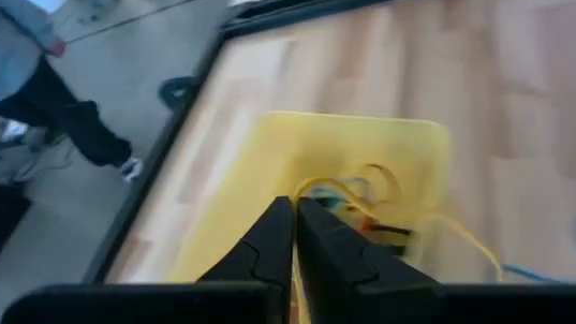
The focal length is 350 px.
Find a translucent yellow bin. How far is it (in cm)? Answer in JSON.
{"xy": [304, 146], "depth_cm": 39.2}
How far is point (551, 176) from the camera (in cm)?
27.0
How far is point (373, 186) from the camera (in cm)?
33.1
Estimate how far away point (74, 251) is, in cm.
189.8
